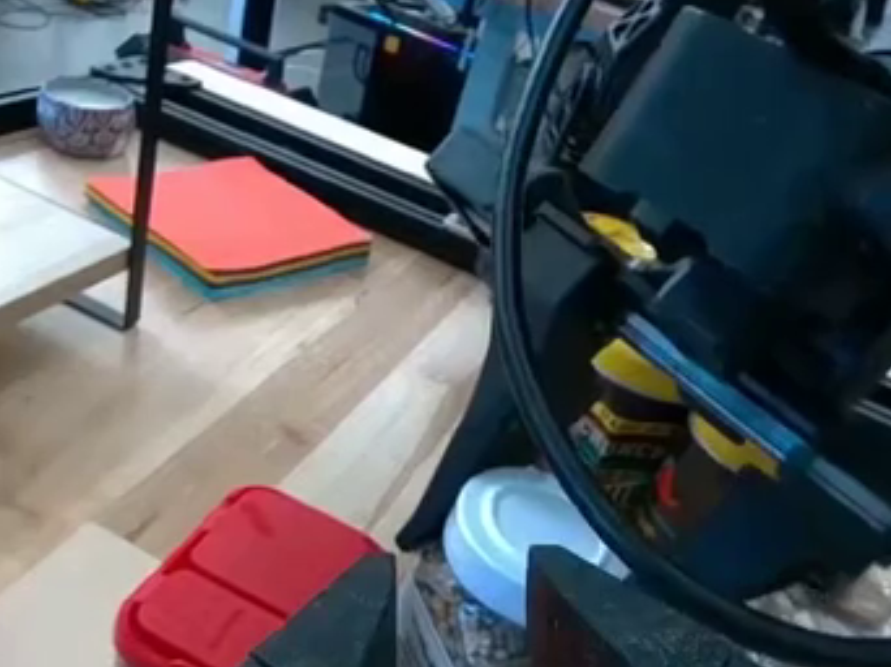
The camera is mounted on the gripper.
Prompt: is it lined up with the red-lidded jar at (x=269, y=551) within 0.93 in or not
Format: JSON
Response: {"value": false}

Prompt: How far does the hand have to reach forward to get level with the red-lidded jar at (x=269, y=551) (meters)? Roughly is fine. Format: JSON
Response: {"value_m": 0.09}

